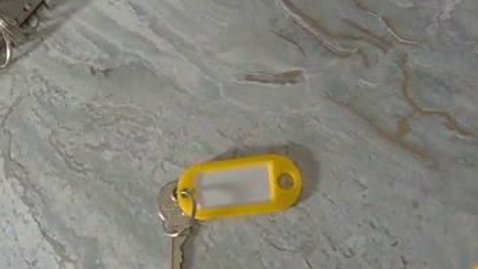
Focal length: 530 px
Tell me how far into the scene the yellow-tagged key seen at (251, 184) sits, measured from the camera.

roughly 8.0 inches

Whats the length of the yellow-tagged key seen at (251, 184)

roughly 1.9 inches

how wide would u say the yellow-tagged key seen at (251, 184) is

roughly 0.8 inches

